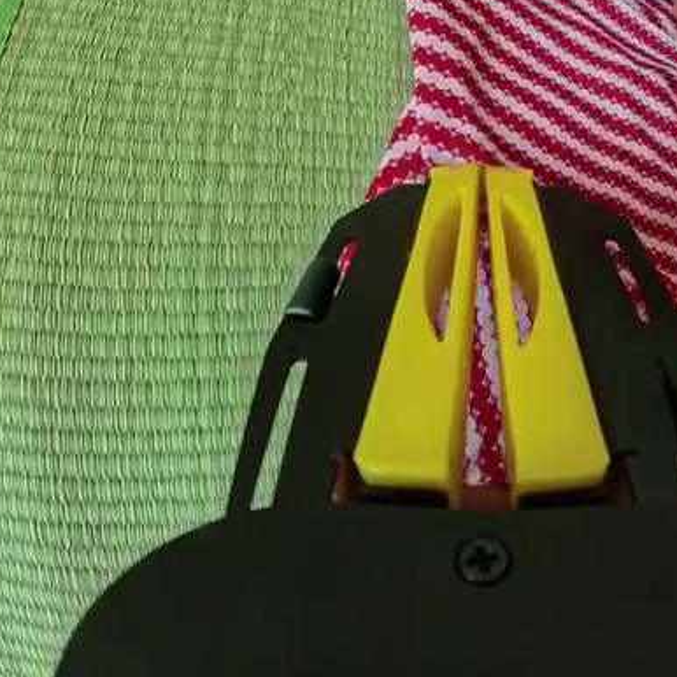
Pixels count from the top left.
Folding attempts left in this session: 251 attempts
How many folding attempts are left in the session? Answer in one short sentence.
There are 251 attempts left in the session.
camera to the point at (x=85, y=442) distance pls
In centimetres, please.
Approximately 15 cm.
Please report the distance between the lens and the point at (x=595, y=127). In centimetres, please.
Its depth is about 20 cm.
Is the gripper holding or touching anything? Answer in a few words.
Not clearly; cloth lies beneath its fingers
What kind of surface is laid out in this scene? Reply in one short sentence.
The surface is a green woven mat.
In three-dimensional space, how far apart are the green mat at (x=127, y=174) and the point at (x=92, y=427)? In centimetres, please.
It's about 8 cm.
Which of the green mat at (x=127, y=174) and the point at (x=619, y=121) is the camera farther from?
The point at (x=619, y=121), it's more distant.
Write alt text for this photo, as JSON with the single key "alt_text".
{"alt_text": "A black gripper with yellow fingers above a red and white patterned cloth on a green woven mat"}
